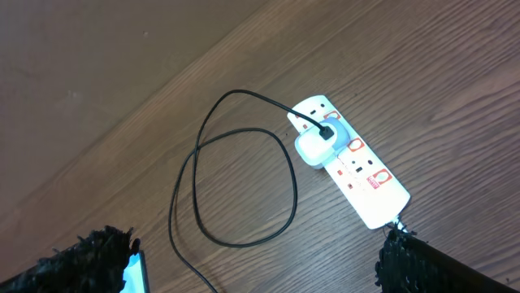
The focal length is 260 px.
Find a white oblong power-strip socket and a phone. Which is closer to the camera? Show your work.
White oblong power-strip socket: pixel (374, 191), depth: about 33.1 cm
Phone: pixel (134, 273), depth: about 46.5 cm
Depths: 33.1 < 46.5
Answer: white oblong power-strip socket
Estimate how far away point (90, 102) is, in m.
0.545
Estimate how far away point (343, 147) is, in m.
0.351
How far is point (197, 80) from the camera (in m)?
0.555
